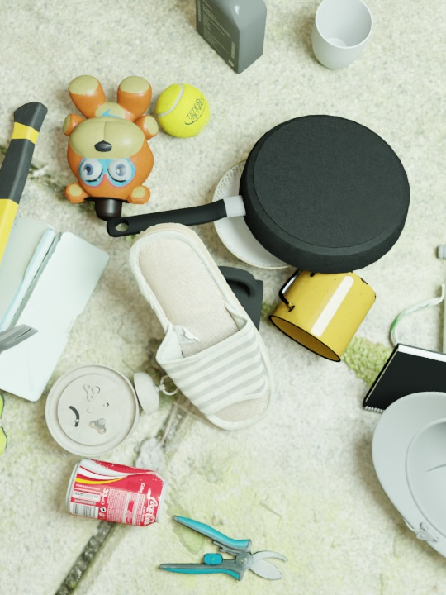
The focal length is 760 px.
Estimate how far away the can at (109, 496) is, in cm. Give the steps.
Edge pixels: (68, 484), (163, 501)
Real size ≈ 11.0 cm
Size in the image = √((163 - 68)² + (501 - 484)²) = 97 px
Depth = focal length × real size / size in the image = 760 × 11.0 / 97 = 86.2 cm
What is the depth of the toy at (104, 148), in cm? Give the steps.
Edge pixels: (122, 80), (120, 216)
Real size ≈ 16.4 cm
Size in the image = √((122 - 120)² + (216 - 80)²) = 136 px
Depth = focal length × real size / size in the image = 760 × 16.4 / 136 = 91.6 cm
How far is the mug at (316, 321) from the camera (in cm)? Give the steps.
Edge pixels: (355, 273), (310, 350)
Real size ≈ 10.7 cm
Size in the image = √((355 - 310)² + (350 - 273)²) = 89 px
Depth = focal length × real size / size in the image = 760 × 10.7 / 89 = 91.4 cm
